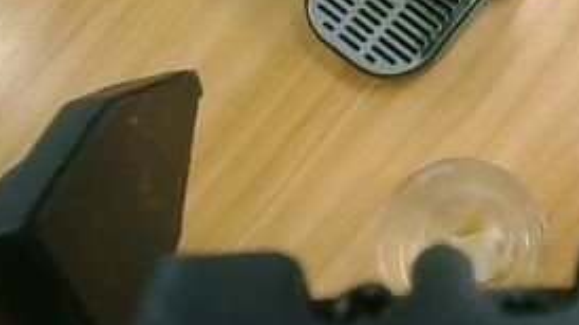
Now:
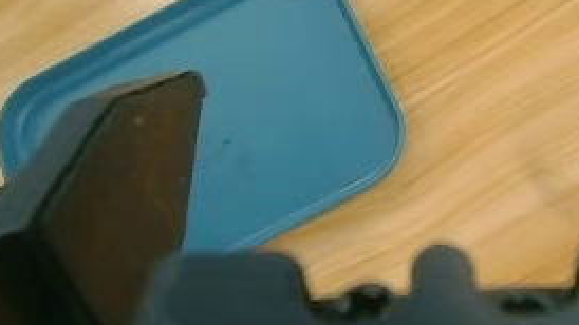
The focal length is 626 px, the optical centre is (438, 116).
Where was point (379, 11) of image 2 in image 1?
hidden
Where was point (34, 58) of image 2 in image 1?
out of view
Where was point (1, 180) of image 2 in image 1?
out of view
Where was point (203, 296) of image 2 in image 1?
on the gripper
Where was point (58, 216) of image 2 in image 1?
on the gripper
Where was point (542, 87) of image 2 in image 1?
[336, 221]
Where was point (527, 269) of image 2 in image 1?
out of view
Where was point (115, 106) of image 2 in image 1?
on the gripper
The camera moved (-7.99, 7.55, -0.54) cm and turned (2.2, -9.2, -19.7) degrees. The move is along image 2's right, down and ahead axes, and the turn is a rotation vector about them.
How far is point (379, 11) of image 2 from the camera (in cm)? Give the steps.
Same point in image 1: hidden, so can't triangulate
Depth by eye ≈ 39.1 cm
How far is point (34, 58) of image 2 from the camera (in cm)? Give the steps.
Same point in image 1: out of view, so can't triangulate
Depth by eye ≈ 42.4 cm
